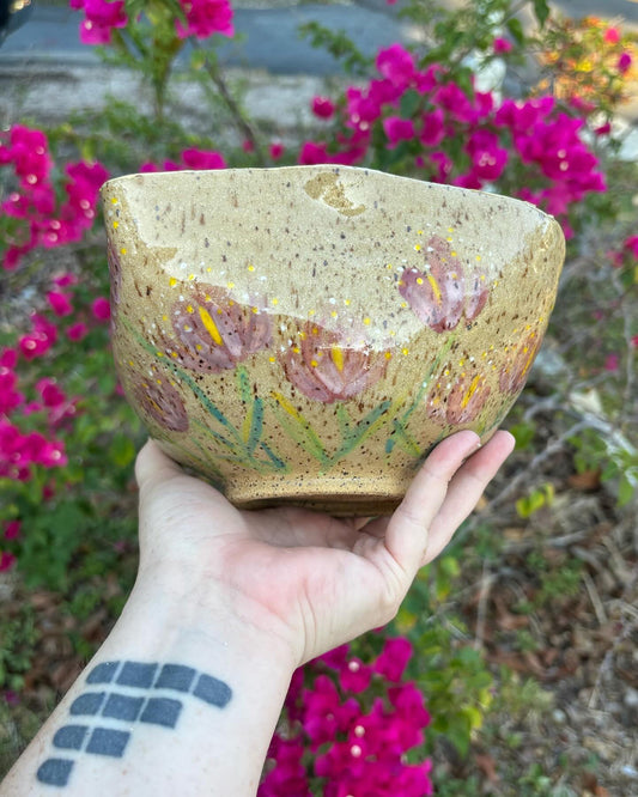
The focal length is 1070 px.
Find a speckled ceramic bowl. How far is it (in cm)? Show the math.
Pixel: (321, 321)
Opposite edges: (116, 324), (547, 321)
Size in the image = sqrt((547 - 116)**2 + (324 - 321)**2) = 431 px
Physical size ~ 14.5 cm
Depth = focal length * physical size / size in the image = 1070 * 14.5 / 431 = 36.0 cm
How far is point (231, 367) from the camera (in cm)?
35.9
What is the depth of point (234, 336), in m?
0.354
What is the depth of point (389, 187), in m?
0.362
